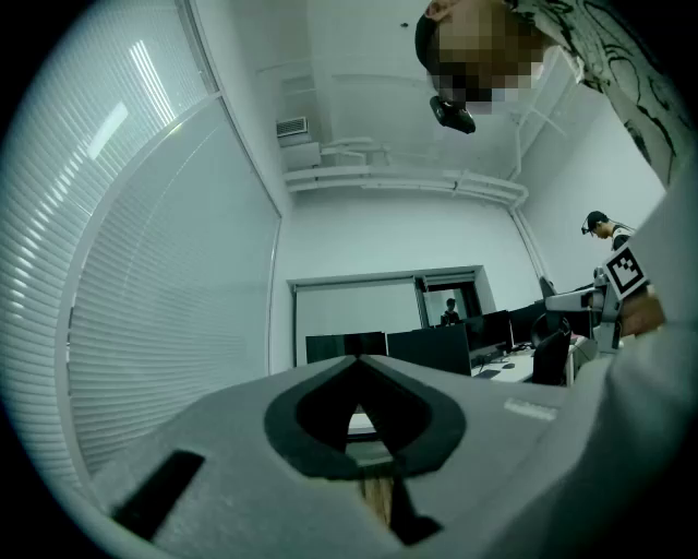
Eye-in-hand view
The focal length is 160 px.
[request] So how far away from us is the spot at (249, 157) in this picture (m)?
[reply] 0.880 metres
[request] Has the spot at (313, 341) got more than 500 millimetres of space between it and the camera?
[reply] yep
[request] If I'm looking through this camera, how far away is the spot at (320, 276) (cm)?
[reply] 154.6 centimetres
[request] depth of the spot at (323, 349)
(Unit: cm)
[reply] 116.5 centimetres
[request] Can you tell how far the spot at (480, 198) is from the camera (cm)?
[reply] 197.6 centimetres
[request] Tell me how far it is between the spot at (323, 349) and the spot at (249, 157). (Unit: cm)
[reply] 148.3 centimetres
